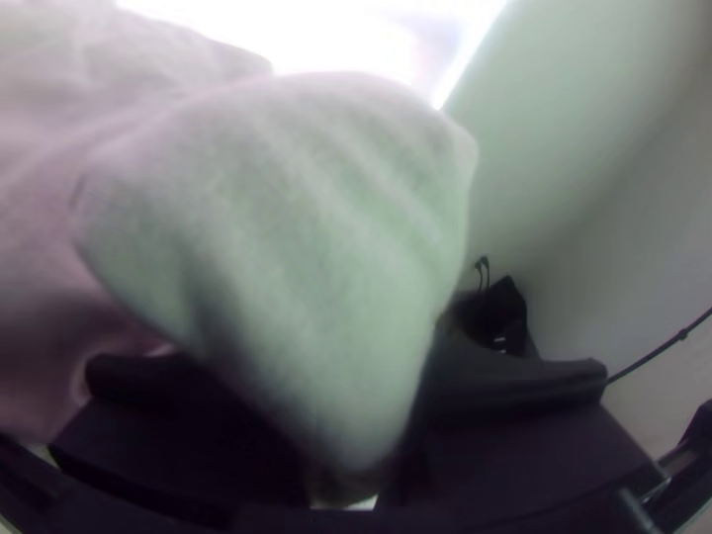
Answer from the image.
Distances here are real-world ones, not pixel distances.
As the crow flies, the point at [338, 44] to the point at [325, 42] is 2.3cm.
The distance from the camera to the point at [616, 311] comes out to 100.5cm.
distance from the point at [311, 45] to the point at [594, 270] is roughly 129.0cm
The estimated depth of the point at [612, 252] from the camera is 105.8cm.
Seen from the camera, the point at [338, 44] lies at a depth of 48.4cm.
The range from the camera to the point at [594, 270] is 112.6cm.
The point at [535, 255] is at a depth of 138.2cm.
